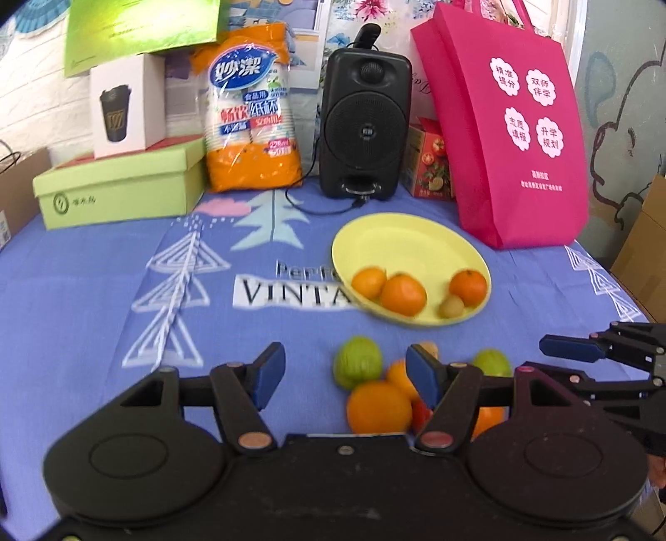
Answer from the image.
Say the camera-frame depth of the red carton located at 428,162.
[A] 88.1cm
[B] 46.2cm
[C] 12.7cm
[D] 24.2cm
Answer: B
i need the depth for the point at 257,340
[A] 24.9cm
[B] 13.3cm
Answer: A
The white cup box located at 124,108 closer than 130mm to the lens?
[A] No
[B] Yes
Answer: A
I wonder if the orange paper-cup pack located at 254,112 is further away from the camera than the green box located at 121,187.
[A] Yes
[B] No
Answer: A
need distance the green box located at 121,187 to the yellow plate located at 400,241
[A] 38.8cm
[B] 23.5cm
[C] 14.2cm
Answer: A
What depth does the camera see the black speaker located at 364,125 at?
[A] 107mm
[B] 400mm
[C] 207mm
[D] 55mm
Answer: B
